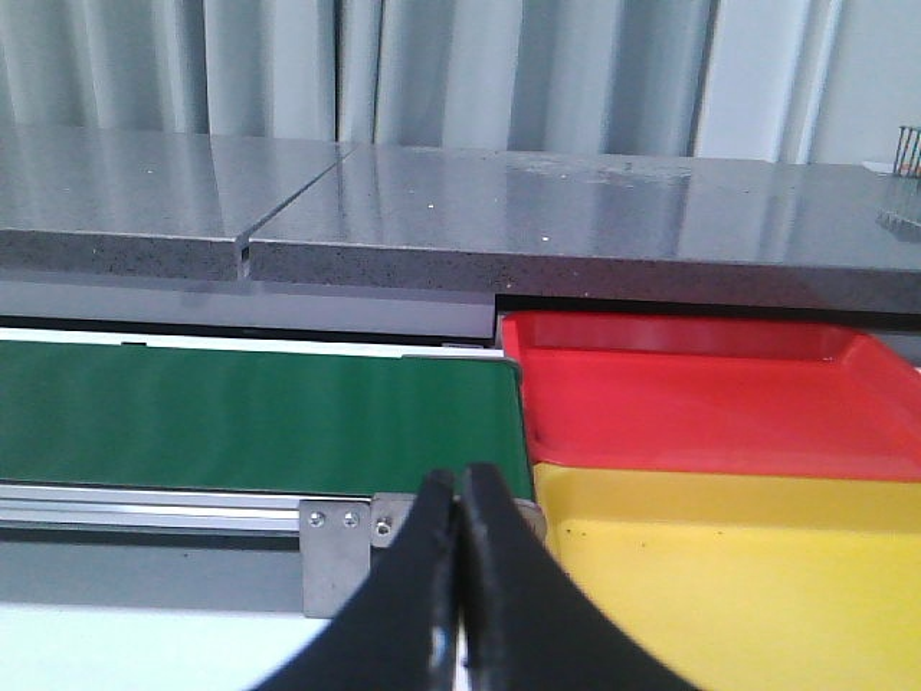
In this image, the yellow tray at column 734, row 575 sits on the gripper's right.
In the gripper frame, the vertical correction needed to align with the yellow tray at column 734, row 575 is 18.8 centimetres down.
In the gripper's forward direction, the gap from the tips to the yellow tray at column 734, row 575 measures 21.6 centimetres.
